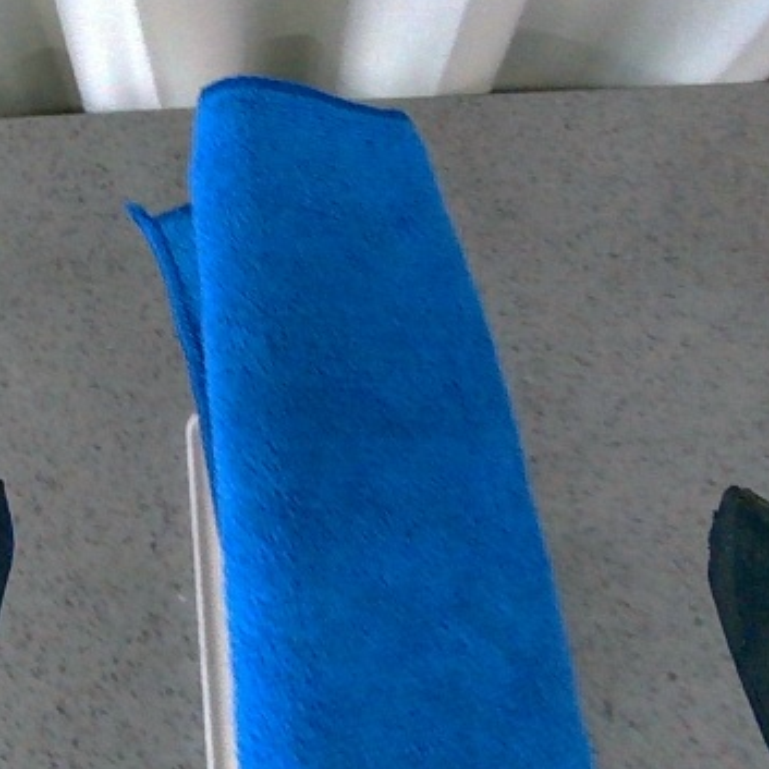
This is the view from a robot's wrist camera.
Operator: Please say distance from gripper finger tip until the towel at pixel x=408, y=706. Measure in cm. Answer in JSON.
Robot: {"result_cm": 12.0}
